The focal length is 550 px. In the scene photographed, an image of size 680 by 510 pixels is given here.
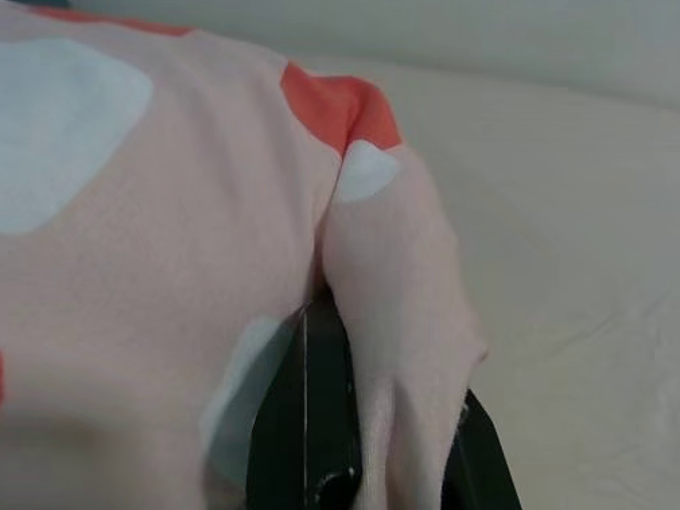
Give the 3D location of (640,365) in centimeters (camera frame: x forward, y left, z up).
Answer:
(39.2, -21.0, -7.7)

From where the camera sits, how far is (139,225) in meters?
0.084

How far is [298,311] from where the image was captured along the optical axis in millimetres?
97

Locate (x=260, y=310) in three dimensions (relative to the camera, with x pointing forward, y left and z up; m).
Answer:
(0.092, 0.014, -0.009)

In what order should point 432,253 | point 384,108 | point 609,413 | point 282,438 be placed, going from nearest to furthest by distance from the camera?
point 282,438 < point 432,253 < point 384,108 < point 609,413

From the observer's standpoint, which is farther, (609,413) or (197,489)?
(609,413)

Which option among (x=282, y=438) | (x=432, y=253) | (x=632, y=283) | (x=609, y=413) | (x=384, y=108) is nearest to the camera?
(x=282, y=438)

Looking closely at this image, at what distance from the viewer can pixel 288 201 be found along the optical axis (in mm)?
106

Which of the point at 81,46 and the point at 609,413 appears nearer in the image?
the point at 81,46

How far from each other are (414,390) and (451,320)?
0.048 feet

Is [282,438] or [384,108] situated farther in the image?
[384,108]

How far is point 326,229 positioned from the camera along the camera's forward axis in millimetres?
105

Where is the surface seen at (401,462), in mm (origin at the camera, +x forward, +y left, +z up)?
(67, -7, -25)

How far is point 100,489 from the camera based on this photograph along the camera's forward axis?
2.73 inches

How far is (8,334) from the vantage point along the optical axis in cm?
6.8

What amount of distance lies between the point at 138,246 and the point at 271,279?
2.4 centimetres

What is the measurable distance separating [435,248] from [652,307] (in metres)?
0.420

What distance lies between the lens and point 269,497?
61 mm

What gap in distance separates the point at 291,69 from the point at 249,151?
35 mm

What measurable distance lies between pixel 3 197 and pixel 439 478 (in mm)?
71

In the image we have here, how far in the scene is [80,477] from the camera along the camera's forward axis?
69mm

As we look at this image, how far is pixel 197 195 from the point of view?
0.096 m
